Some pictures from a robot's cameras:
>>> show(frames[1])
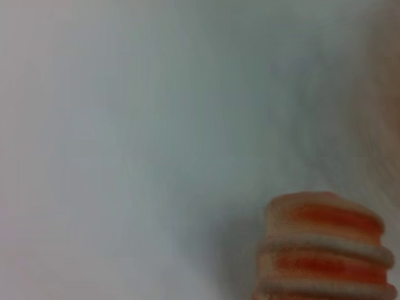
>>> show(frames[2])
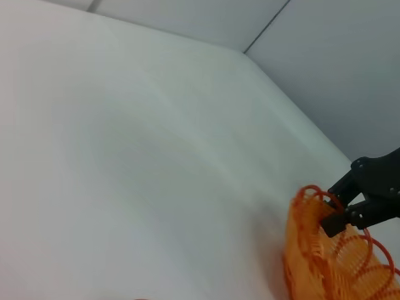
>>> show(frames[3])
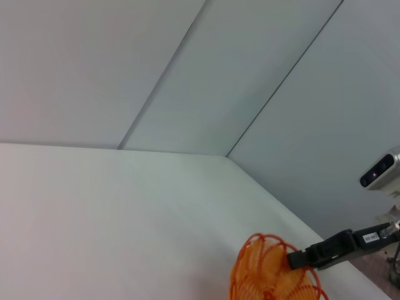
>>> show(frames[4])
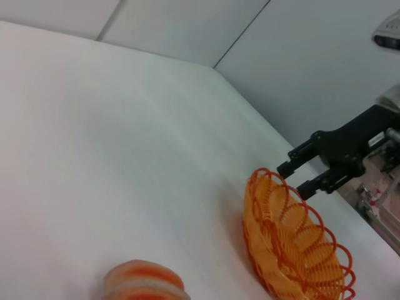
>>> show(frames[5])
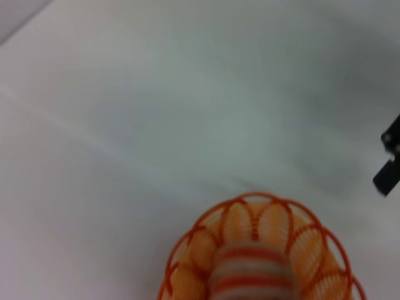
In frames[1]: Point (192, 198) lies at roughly 10.0 inches from the camera.
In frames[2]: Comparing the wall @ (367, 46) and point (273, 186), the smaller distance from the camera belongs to point (273, 186).
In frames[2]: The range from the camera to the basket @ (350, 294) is 17.7 inches.
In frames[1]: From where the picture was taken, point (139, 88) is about 10.6 inches away.
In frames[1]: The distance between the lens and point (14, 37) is 10.5 inches.
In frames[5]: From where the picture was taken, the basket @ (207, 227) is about 12.5 inches away.
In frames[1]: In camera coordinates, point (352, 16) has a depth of 11.8 inches.
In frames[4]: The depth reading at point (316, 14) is 32.0 inches.
